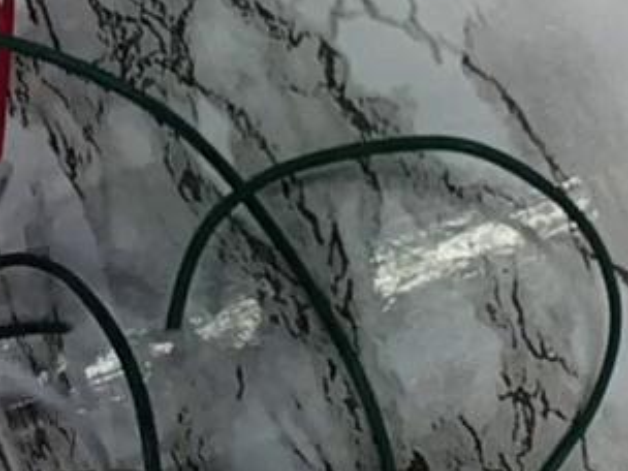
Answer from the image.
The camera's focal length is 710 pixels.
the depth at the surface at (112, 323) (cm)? 10.2 centimeters
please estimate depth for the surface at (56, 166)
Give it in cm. 10.5 centimeters
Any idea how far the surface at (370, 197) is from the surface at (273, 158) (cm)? 1.5 centimeters
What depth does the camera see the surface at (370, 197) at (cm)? 10.5 centimeters
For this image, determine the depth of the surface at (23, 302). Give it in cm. 10.4 centimeters
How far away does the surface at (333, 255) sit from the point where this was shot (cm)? 10.4 centimeters
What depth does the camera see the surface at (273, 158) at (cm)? 10.5 centimeters
